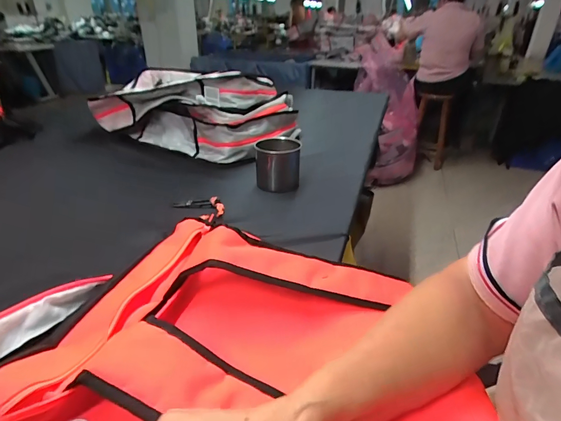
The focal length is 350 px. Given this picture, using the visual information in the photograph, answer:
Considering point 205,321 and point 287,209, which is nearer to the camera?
point 205,321

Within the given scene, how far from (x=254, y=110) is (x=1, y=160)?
0.65 meters

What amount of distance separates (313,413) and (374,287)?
0.23m

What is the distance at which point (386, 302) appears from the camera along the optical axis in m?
0.41

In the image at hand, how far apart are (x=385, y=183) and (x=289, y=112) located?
5.321ft

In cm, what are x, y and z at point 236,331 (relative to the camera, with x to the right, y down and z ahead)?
(-5.1, 14.1, 40.4)

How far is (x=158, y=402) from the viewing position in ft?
0.92

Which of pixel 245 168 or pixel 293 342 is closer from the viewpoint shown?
pixel 293 342

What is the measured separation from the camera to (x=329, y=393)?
240 millimetres

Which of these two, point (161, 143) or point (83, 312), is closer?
point (83, 312)

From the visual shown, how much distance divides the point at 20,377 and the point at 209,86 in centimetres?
72.4

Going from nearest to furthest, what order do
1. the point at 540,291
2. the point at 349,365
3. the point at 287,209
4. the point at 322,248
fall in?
the point at 540,291, the point at 349,365, the point at 322,248, the point at 287,209

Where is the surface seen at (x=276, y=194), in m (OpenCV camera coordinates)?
(-0.008, -0.035, 0.749)

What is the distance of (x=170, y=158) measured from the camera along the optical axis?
902mm

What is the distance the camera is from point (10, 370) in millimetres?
307

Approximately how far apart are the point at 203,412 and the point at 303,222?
0.58 m

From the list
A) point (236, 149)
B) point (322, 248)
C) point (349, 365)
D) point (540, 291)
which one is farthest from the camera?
point (236, 149)

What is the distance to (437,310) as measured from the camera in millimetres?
305

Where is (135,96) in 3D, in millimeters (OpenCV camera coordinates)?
(-395, -312, 952)

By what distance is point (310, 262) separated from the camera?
0.43 metres

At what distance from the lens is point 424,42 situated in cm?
240.2

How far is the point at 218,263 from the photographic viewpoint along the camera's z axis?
387 millimetres

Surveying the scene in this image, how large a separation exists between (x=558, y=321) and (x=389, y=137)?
7.513 ft
